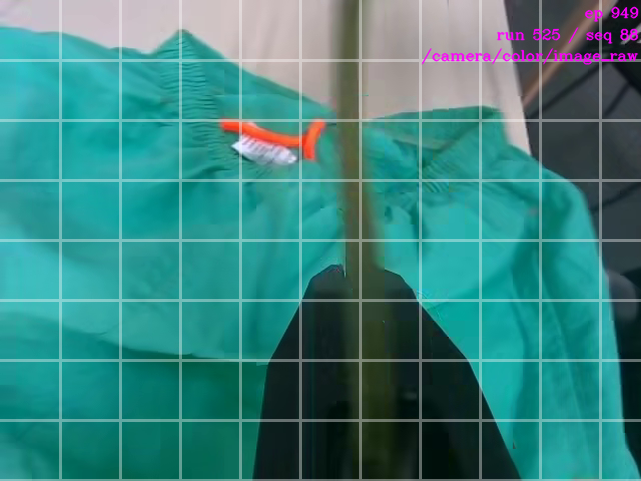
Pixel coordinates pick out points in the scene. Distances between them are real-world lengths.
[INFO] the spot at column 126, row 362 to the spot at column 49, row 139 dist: 4.4 inches
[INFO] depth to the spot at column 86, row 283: 5.6 inches
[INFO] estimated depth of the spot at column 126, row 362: 6.0 inches
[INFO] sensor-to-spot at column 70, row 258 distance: 5.8 inches
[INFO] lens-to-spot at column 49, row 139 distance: 7.1 inches
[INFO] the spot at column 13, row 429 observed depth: 5.2 inches
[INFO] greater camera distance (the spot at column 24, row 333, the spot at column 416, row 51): The spot at column 416, row 51
